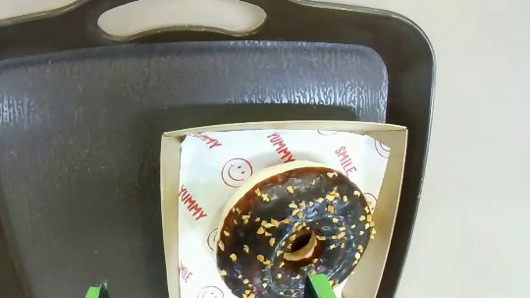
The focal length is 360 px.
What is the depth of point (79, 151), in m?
0.196
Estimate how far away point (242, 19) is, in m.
0.181
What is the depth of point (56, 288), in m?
0.225
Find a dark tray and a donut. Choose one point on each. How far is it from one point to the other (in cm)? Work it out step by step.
Dark tray: pixel (53, 109), depth ≈ 18.6 cm
Donut: pixel (297, 221), depth ≈ 18.1 cm
Difference across the image ≈ 14.8 cm
Depth difference = 18.6 - 18.1 = 0.5 cm
Total distance = sqrt(difference across the image^2 + depth difference^2) = sqrt(14.8^2 + 0.5^2) = 14.8 cm
